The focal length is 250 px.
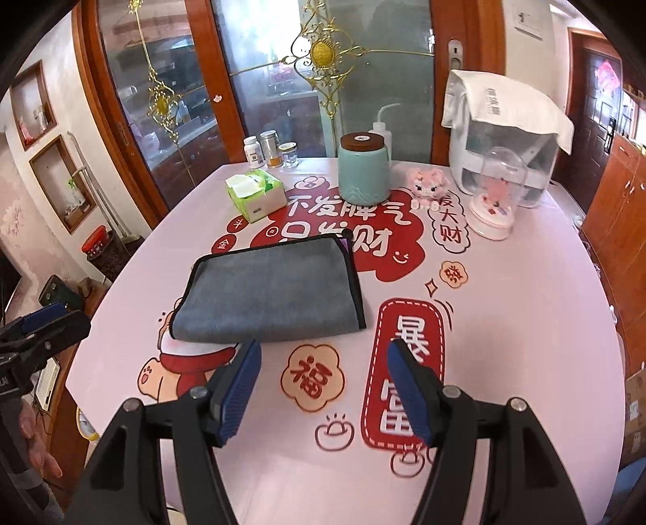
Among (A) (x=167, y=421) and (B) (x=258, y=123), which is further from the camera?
(B) (x=258, y=123)

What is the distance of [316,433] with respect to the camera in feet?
0.81

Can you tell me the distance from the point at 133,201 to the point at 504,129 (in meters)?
1.65

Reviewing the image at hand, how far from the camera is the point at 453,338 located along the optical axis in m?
0.30

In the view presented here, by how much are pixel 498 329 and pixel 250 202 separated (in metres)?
0.51

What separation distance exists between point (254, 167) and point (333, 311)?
603mm

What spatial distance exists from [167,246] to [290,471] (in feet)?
1.81

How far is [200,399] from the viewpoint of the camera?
7.3 centimetres

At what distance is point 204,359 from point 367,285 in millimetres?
274

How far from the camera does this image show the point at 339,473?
0.21 m

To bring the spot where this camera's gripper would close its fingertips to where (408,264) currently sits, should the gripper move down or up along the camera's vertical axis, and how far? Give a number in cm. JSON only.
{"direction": "up", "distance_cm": 5.8}

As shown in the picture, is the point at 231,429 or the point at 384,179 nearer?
the point at 231,429

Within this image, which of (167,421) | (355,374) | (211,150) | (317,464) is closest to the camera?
(167,421)

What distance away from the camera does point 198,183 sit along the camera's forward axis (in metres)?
1.00

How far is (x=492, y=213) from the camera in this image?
14.92 inches

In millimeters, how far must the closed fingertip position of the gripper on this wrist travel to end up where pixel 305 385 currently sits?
187

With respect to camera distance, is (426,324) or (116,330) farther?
(116,330)

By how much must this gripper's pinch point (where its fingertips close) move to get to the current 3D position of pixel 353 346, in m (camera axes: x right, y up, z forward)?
(0.038, -0.053, 0.184)

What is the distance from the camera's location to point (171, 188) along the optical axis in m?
1.07

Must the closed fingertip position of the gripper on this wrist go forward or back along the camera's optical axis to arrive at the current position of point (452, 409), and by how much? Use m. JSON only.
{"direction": "back", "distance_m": 0.062}

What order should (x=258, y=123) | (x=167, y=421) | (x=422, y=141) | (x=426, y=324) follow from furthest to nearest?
(x=258, y=123) > (x=422, y=141) > (x=426, y=324) > (x=167, y=421)

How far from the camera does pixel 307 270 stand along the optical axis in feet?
1.30

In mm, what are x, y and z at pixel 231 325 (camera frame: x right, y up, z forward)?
(-132, -68, 330)

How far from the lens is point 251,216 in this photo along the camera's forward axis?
0.50m

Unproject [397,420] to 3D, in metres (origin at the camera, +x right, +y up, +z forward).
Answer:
(0.086, -0.166, 0.244)

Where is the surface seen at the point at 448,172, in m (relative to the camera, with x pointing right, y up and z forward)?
(0.343, 0.289, 0.572)

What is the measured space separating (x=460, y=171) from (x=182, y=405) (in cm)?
60.9
